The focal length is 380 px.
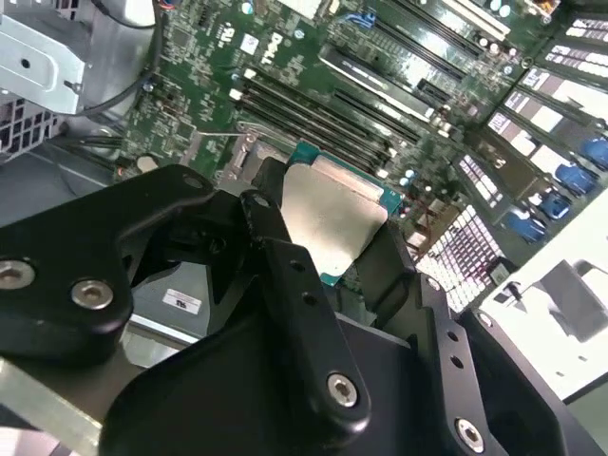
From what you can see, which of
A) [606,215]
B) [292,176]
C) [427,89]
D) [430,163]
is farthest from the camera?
[430,163]

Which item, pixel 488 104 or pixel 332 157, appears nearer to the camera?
pixel 332 157

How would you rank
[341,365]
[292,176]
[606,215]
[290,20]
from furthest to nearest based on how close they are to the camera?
1. [290,20]
2. [606,215]
3. [292,176]
4. [341,365]

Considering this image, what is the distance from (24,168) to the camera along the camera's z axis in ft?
1.13

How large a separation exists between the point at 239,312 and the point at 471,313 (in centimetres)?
6.9

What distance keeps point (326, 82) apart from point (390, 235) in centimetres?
22.6

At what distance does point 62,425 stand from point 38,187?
354 millimetres

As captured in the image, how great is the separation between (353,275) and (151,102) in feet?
0.91

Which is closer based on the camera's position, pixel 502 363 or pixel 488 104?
pixel 502 363

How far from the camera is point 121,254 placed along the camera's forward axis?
0.07m

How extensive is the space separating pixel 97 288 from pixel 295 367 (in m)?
0.04

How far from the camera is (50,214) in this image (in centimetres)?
7.1

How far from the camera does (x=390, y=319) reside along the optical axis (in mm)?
117

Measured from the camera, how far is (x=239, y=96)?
318mm

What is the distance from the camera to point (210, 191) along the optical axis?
105 millimetres

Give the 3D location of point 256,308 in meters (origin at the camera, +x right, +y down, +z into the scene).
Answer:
(-0.010, 0.018, 0.084)

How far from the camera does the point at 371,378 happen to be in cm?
7.7

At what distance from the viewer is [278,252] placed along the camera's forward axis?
0.287ft

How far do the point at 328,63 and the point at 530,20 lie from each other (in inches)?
6.90

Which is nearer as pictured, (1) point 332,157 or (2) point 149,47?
(1) point 332,157

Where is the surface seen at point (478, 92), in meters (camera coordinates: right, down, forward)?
(0.152, -0.116, 0.324)

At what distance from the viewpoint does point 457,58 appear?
310 mm

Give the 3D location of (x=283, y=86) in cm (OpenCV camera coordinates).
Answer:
(-1.7, -12.2, 32.8)
